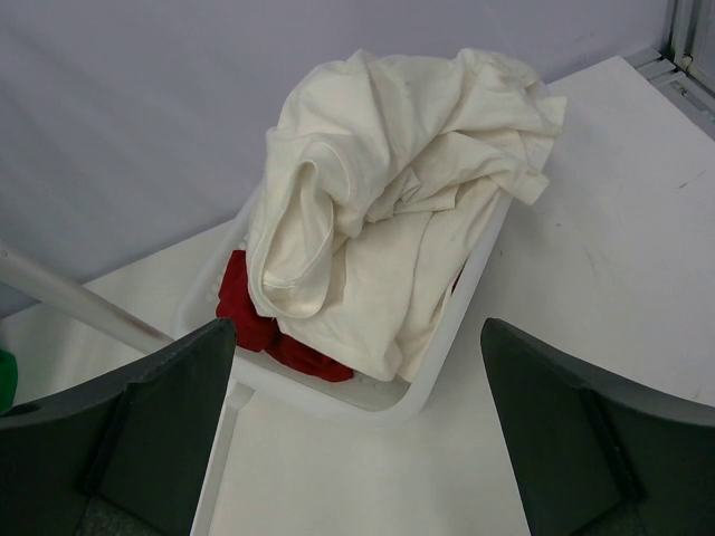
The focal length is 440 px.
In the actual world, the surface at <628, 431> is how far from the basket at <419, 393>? I'd say 0.213 metres.
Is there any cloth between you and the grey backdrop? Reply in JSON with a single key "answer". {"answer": "yes"}
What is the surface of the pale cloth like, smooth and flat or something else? Crumpled, with soft folds
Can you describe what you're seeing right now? My two dark gripper fingers are above a white table, facing a white plastic container that holds a crumpled cream cloth and some red fabric, with a grey sheet behind.
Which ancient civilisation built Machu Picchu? The Inca
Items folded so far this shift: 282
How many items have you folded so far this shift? 282 items
